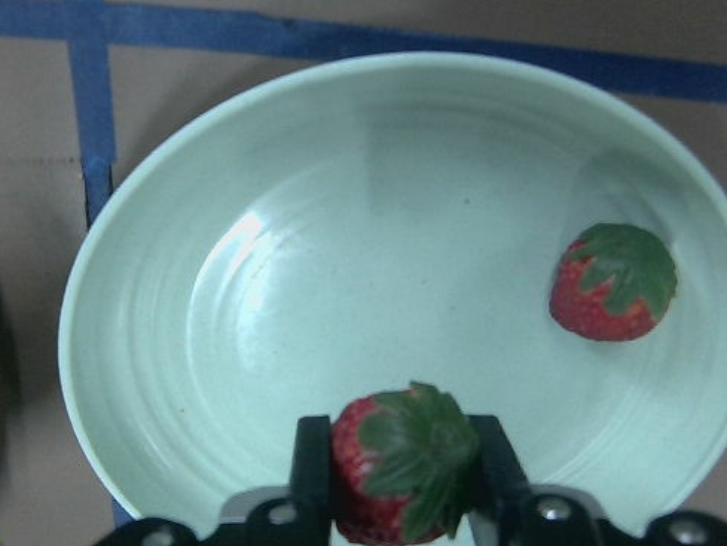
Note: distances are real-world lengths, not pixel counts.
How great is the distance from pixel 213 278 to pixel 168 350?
28mm

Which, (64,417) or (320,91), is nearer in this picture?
(320,91)

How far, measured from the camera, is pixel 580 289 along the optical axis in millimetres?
183

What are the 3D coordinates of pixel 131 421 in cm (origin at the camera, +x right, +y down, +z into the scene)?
(-7.1, 4.6, 21.2)

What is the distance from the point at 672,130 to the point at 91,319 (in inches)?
6.51

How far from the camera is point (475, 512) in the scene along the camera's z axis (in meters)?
0.14

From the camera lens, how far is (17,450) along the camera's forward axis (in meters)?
0.24

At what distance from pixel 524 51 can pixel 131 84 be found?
10.0 cm

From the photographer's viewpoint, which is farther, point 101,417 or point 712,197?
point 101,417

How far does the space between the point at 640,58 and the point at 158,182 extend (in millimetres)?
125

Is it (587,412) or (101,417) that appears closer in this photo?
(101,417)

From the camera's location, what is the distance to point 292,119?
0.17 m

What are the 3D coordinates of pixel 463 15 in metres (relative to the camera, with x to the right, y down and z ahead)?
(0.024, -0.063, 0.172)

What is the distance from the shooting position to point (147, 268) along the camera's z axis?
18.7 centimetres

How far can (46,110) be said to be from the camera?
0.18 metres

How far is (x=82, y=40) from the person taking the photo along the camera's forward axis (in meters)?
0.17

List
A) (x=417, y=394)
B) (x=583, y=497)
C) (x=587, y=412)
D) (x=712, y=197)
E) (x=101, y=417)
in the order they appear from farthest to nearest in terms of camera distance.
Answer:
1. (x=587, y=412)
2. (x=101, y=417)
3. (x=712, y=197)
4. (x=417, y=394)
5. (x=583, y=497)

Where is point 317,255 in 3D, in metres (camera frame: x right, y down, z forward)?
(-0.013, -0.005, 0.197)

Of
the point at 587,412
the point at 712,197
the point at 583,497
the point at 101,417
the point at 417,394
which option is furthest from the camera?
the point at 587,412

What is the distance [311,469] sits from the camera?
0.13 m

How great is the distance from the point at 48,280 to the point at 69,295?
1.42 inches

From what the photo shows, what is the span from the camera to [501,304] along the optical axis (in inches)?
8.23

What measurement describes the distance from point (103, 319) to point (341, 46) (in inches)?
3.82
